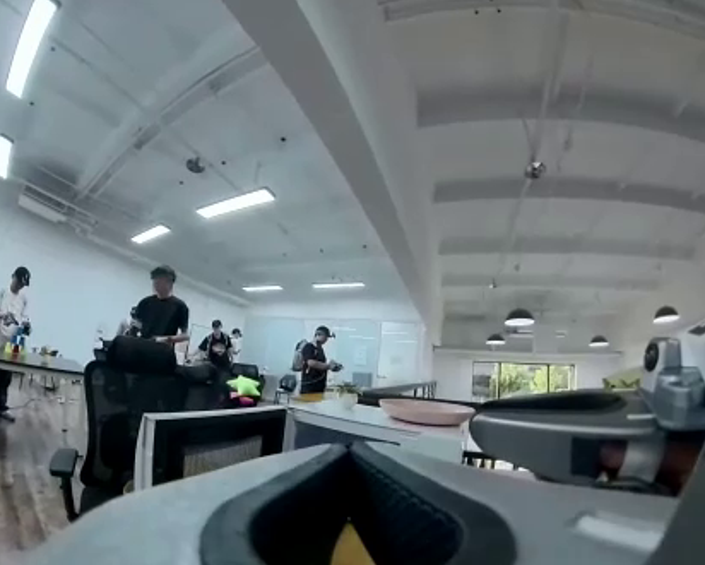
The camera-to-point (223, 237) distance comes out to 4.9 m.
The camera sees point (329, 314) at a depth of 5.9 m.
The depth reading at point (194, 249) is 5.2 m.
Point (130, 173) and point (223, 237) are 2.1 m apart.
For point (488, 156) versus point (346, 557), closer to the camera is point (346, 557).
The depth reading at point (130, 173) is 3.1 m.
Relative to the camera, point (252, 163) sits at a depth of 3.2 m.
